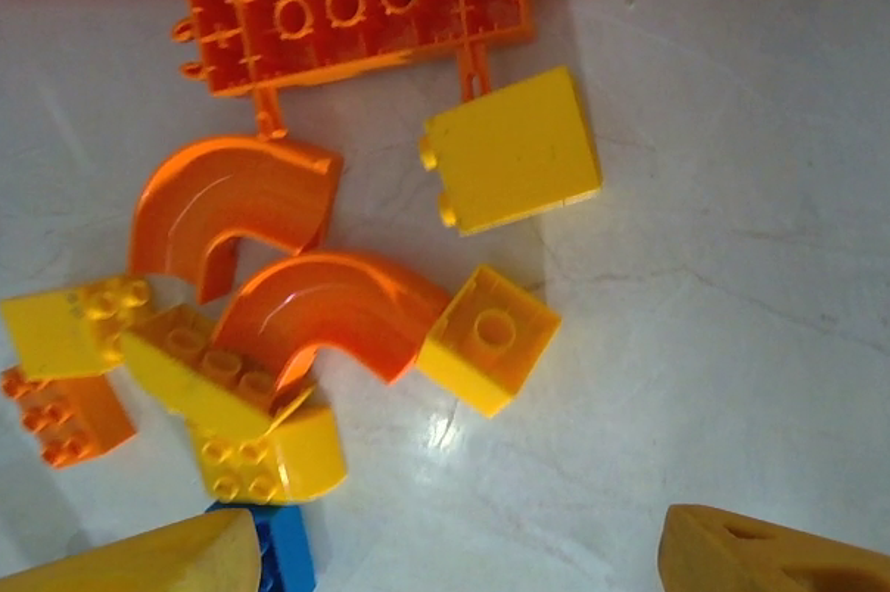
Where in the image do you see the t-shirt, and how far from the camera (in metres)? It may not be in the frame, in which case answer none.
none
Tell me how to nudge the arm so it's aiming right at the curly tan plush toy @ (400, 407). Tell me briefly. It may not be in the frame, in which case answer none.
none
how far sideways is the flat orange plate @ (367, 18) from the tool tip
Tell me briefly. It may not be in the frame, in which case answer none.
Probably 0.024 m to the left.
